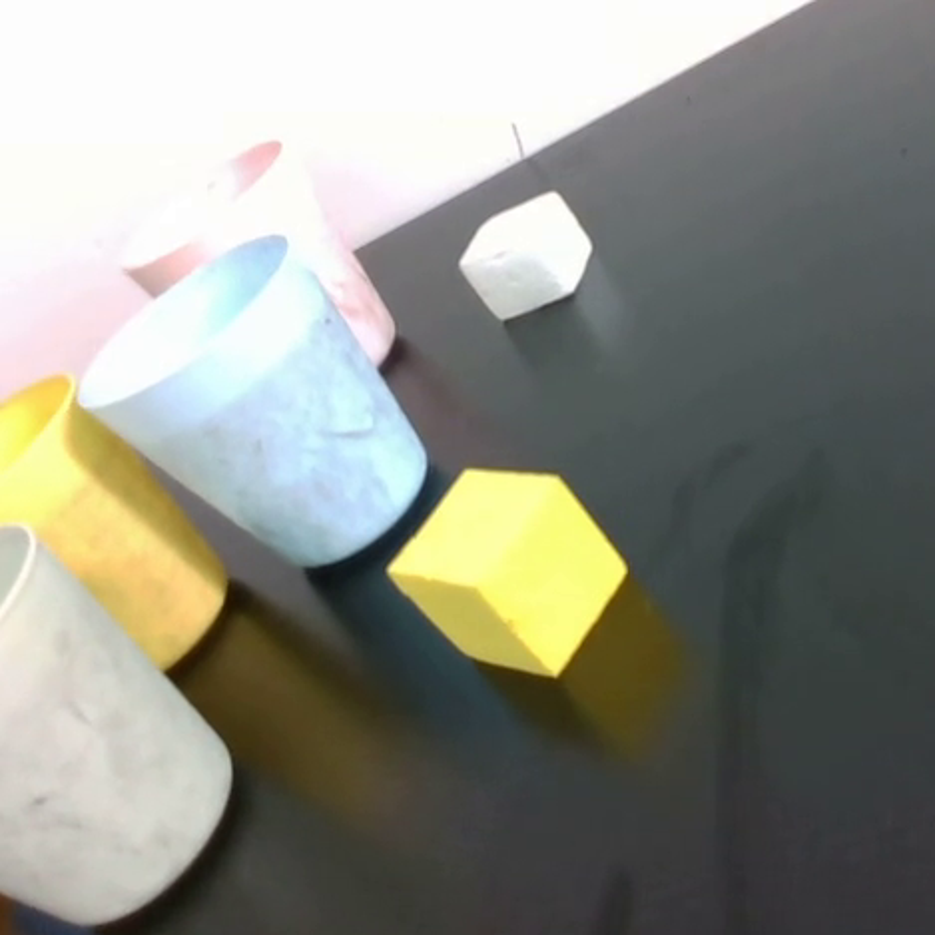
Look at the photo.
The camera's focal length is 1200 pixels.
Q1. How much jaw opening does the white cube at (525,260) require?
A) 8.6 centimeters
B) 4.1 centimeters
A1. B

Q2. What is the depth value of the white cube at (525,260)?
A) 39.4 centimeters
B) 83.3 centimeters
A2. A

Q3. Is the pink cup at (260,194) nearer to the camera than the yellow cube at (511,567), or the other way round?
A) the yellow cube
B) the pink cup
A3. A

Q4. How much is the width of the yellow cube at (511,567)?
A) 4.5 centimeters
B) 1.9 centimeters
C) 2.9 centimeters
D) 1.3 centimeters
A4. A

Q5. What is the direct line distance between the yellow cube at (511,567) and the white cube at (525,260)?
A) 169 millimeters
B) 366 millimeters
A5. A

